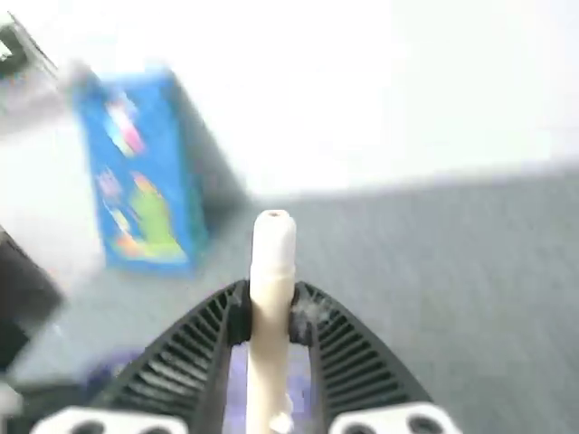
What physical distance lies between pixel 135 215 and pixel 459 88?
1.518ft

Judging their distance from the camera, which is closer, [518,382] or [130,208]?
[518,382]

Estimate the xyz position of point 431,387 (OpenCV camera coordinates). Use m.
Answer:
(0.108, 0.138, 0.332)

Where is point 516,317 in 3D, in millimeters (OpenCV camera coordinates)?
(183, 84, 344)

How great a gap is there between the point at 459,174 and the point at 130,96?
1.444 feet

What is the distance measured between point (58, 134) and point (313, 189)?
0.437m

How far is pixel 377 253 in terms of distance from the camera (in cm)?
45.9

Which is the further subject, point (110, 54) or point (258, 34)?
point (110, 54)

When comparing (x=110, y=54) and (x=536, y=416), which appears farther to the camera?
(x=110, y=54)

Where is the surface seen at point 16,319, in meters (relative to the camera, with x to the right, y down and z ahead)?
(-0.743, 0.270, 1.076)

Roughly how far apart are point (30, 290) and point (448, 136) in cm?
113.5

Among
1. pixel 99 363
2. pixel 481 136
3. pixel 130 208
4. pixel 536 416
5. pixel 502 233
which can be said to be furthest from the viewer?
pixel 130 208

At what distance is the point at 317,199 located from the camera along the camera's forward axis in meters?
0.577

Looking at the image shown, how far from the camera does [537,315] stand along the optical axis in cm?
33.8

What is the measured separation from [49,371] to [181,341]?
1.884ft

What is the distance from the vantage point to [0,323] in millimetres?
1039

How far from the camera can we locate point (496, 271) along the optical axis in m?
0.383

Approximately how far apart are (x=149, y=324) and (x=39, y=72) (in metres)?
0.395

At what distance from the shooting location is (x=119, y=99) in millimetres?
563

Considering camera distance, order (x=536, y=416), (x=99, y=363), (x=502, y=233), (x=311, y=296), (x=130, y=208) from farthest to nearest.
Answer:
(x=130, y=208) > (x=99, y=363) > (x=502, y=233) > (x=536, y=416) > (x=311, y=296)

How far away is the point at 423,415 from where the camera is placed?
0.074 m

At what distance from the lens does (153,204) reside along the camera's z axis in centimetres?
58.1

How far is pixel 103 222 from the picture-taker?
63.4cm
